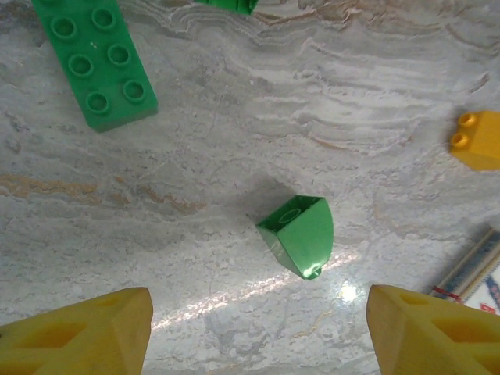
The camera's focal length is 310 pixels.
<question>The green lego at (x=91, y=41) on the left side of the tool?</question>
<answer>yes</answer>
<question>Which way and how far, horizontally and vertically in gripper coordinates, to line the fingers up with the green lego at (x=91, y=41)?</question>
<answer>left by 73 millimeters and up by 72 millimeters</answer>
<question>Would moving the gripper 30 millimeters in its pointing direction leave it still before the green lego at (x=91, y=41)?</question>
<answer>yes</answer>
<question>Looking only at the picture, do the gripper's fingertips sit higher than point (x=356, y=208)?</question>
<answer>no</answer>
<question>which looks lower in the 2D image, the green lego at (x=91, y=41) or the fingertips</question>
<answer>the fingertips</answer>
